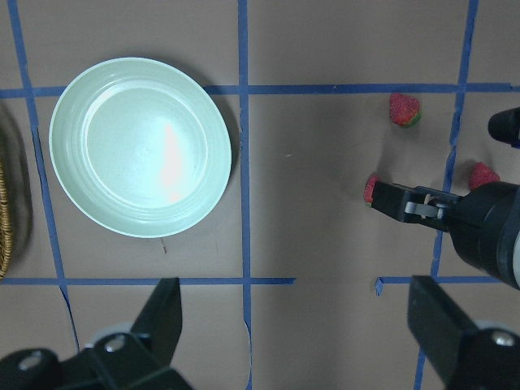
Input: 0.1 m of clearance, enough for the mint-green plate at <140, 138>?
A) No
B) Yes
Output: A
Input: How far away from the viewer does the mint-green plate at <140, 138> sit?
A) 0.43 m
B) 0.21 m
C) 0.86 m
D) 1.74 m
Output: A
